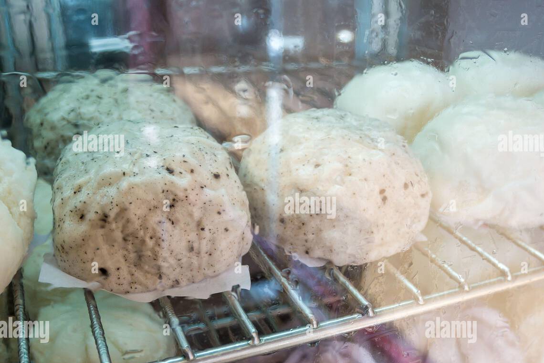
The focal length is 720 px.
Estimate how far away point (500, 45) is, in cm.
42.6
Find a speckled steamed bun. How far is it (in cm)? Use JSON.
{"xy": [149, 209], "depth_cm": 33.0}
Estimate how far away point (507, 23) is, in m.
0.420
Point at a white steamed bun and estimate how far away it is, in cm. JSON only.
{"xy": [500, 163], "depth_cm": 40.1}
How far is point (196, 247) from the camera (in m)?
0.341
